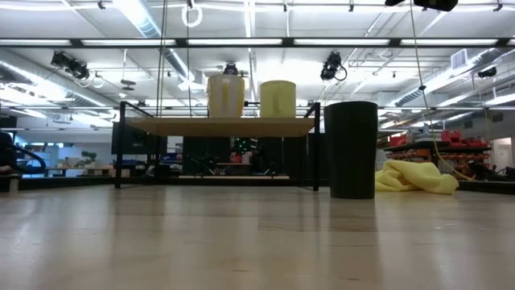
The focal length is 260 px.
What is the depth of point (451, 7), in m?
0.357
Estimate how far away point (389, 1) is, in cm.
32.0
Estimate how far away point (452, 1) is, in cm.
34.7
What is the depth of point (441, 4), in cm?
37.1
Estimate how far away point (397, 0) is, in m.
0.316
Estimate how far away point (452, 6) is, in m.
0.353
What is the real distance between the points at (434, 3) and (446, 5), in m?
0.015
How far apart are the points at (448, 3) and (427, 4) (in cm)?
3.1
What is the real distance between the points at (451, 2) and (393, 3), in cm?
10.2
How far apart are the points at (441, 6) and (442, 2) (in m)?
0.006
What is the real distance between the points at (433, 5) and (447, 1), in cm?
1.7
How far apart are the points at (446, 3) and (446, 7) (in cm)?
0.7
